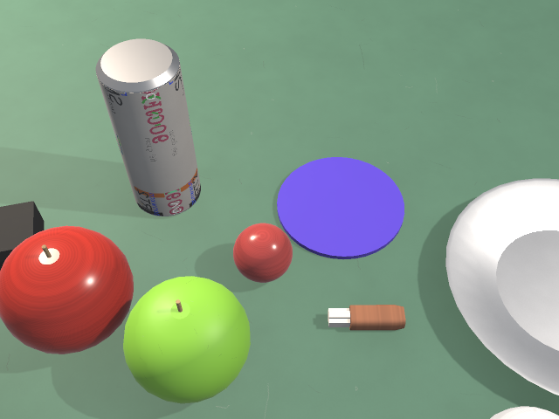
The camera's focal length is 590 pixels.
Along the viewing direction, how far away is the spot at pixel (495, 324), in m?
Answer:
The spot at pixel (495, 324) lies at roughly 0.399m from the camera.
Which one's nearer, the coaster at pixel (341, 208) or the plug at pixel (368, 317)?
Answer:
Of the coaster at pixel (341, 208) and the plug at pixel (368, 317), the lower depth value goes to the plug.
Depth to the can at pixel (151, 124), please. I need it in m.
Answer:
Looking through the camera, the can at pixel (151, 124) is about 0.394m away.
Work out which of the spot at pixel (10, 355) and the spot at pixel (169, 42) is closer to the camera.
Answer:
Weighing the spot at pixel (10, 355) against the spot at pixel (169, 42) for camera distance, the nearer is the spot at pixel (10, 355).
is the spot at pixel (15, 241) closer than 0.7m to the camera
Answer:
Yep.
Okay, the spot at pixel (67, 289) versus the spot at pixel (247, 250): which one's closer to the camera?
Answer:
Weighing the spot at pixel (67, 289) against the spot at pixel (247, 250) for camera distance, the nearer is the spot at pixel (67, 289).
